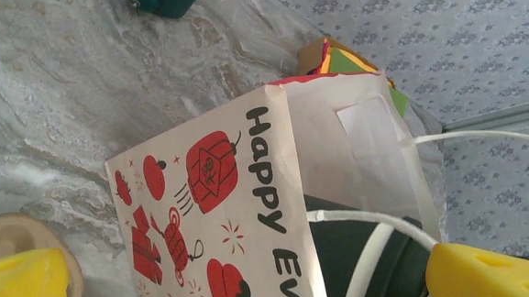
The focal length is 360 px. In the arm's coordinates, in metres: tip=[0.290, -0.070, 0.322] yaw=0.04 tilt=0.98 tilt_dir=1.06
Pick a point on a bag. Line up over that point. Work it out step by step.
Bag: at (210, 201)
Spot straight below the gripper: (39, 260)
Offset right in the image ≈ 0.065 m
Offset up in the image ≈ 0.037 m
Image right, in the arm's axes = (cos(yaw), sin(yaw)) = (cos(0.04), sin(0.04)) = (0.999, 0.040)
Image up, in the arm's axes = (-sin(yaw), cos(yaw)) = (-0.040, 0.999)
Move = offset right * image right + offset up * image up = 0.065 * (0.999, 0.040) + 0.037 * (-0.040, 0.999) = (0.063, 0.040) m
Goal = tip + move = (0.290, -0.070) + (0.063, 0.040) = (0.353, -0.030) m
Distance to move = sqrt(0.063^2 + 0.040^2) = 0.075 m
Already lined up (within 0.02 m)? 0.075 >= 0.02, so no
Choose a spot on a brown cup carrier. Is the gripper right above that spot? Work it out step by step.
Brown cup carrier: at (2, 236)
Spot straight below the gripper: (39, 260)
Offset right in the image ≈ -0.036 m
Offset up in the image ≈ 0.018 m
Image right, in the arm's axes = (cos(yaw), sin(yaw)) = (cos(0.04), sin(0.04)) = (0.999, 0.040)
Image up, in the arm's axes = (-sin(yaw), cos(yaw)) = (-0.040, 0.999)
Move = offset right * image right + offset up * image up = -0.036 * (0.999, 0.040) + 0.018 * (-0.040, 0.999) = (-0.037, 0.017) m
Goal = tip + move = (0.290, -0.070) + (-0.037, 0.017) = (0.253, -0.053) m
Distance to move = sqrt((-0.037)^2 + 0.017^2) = 0.041 m
Lined up (within 0.02 m)? 0.041 >= 0.02, so no
